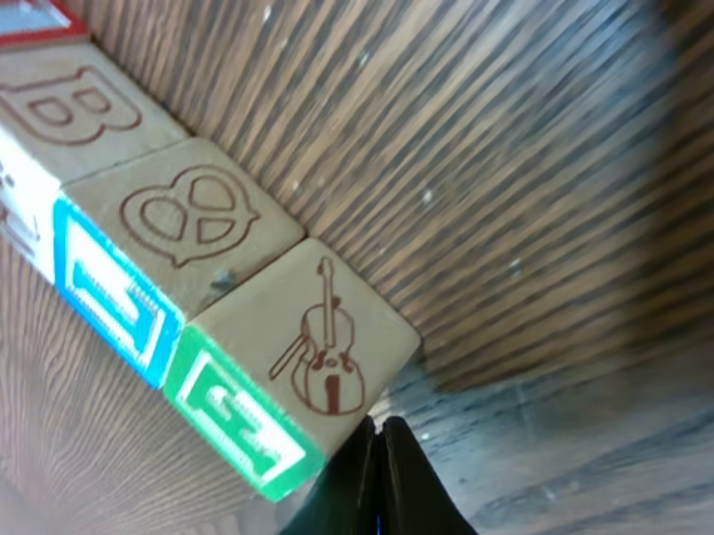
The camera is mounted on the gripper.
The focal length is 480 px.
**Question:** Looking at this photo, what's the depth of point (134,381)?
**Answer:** 0.187 m.

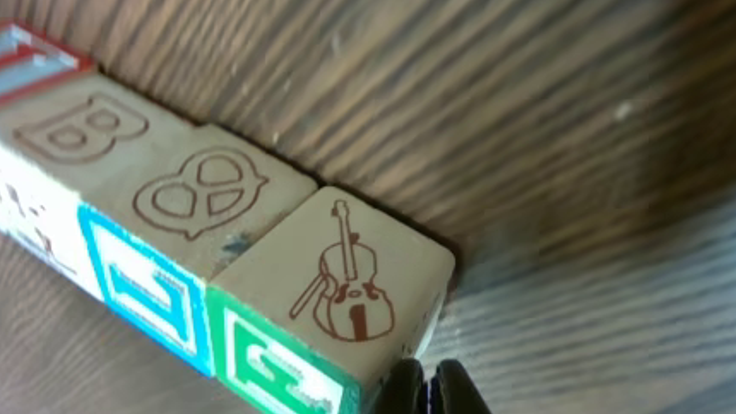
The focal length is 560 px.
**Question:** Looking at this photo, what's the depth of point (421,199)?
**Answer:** 0.099 m.

